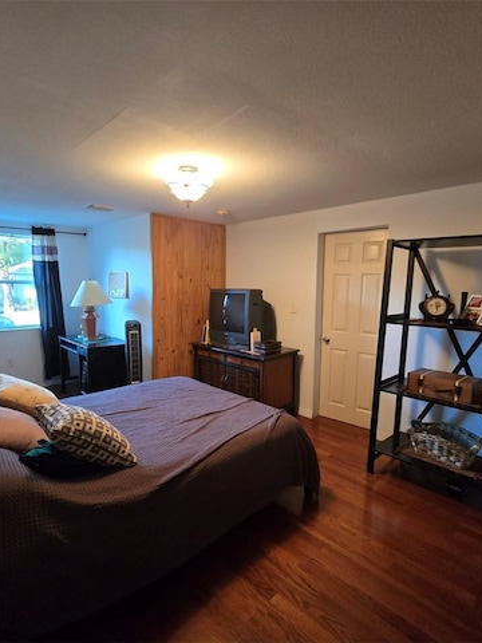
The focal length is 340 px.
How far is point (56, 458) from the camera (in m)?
1.449
